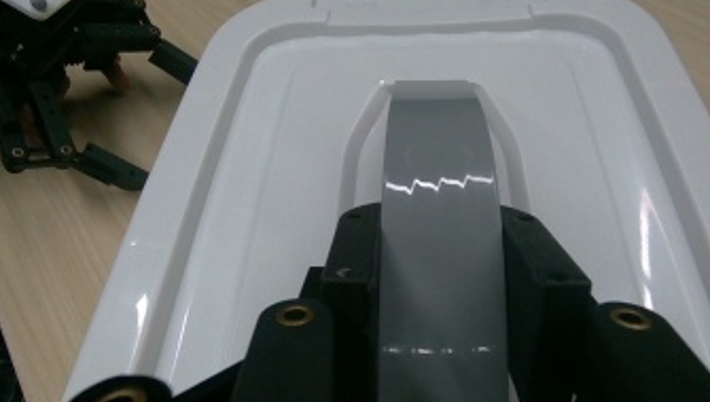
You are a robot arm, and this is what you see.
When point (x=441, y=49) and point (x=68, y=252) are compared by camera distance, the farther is point (x=68, y=252).
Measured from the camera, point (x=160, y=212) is 15.4 cm away.
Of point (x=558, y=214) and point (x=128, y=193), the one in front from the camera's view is point (x=558, y=214).
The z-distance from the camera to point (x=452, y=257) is 8.3 cm.
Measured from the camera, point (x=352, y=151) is 16.2 cm away.
